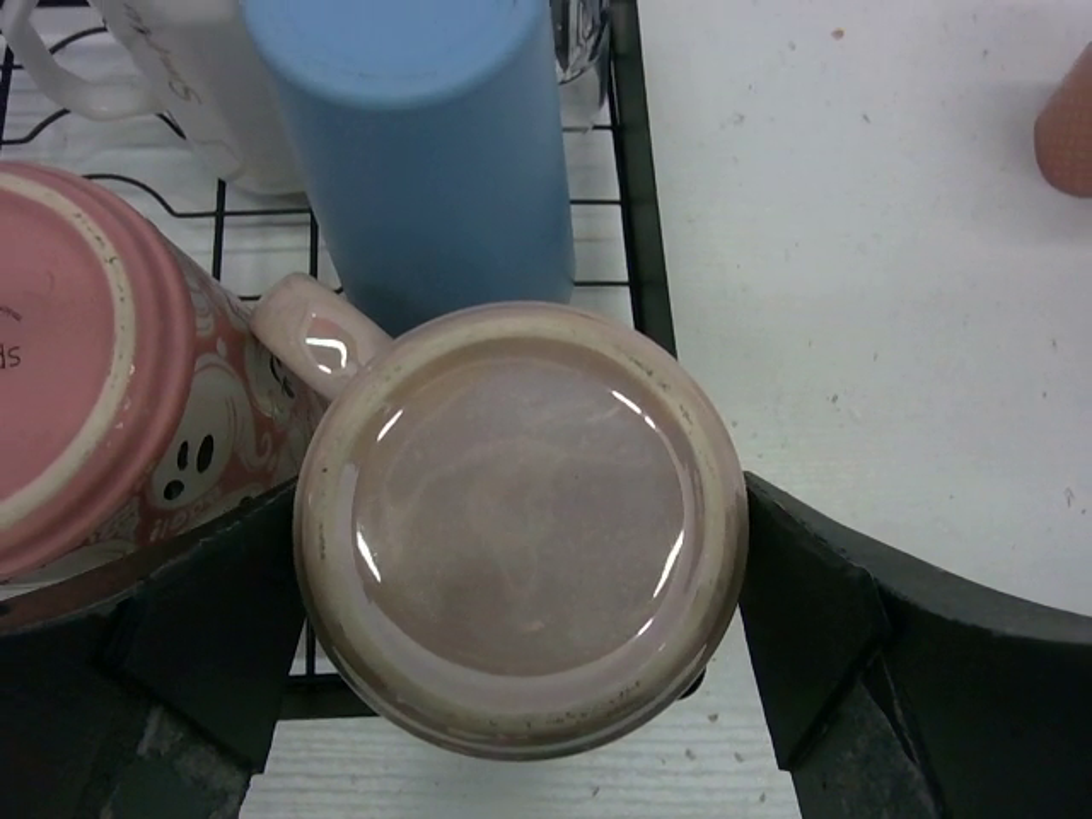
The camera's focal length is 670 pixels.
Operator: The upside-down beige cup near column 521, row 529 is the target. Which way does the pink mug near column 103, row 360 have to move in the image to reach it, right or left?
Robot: right
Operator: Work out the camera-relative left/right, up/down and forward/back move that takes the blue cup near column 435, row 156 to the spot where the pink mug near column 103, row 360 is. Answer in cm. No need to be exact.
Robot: 6 centimeters to the left; 4 centimeters down; 2 centimeters back
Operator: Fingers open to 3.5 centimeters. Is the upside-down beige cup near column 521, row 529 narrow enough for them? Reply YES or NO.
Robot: NO
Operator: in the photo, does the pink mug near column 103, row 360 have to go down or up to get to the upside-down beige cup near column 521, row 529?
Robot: down
